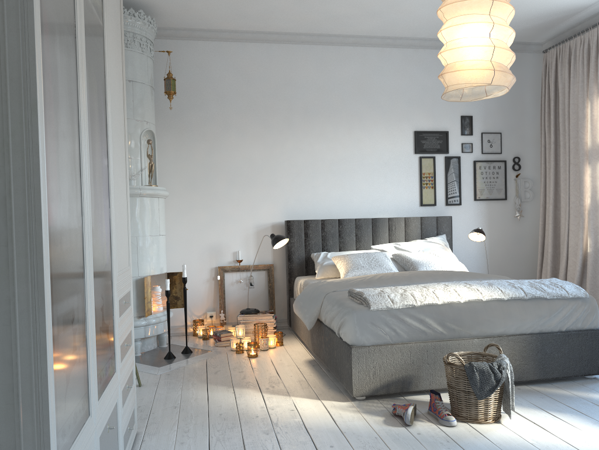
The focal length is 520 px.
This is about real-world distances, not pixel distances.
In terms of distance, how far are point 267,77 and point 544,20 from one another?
261 cm

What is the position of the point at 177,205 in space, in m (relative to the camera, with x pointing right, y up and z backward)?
(-1.14, 0.27, -4.84)

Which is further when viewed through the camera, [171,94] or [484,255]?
[484,255]

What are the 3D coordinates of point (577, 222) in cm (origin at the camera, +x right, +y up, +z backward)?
(255, 11, -477)

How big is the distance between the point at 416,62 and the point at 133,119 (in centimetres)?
287

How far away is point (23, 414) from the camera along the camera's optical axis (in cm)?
115

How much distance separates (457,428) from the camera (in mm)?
2524

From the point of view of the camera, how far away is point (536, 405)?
281cm

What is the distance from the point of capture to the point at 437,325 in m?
2.98

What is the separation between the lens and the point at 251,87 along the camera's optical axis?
4.95 m

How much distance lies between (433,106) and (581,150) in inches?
56.7

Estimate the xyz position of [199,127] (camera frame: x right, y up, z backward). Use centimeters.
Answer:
(-94, 100, -487)

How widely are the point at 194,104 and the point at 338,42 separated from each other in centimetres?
153

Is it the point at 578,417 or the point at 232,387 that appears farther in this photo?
the point at 232,387

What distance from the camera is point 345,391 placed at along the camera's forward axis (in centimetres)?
313

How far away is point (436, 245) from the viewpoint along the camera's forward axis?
493 centimetres

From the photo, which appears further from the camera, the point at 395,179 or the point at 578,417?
the point at 395,179

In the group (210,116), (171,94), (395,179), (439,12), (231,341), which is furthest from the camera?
(395,179)

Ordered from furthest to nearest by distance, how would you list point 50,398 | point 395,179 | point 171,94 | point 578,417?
point 395,179 > point 171,94 > point 578,417 > point 50,398

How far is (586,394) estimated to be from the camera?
2950mm

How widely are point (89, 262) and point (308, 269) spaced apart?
3.39m

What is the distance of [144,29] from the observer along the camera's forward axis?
420cm

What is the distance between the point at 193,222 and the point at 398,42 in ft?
8.76
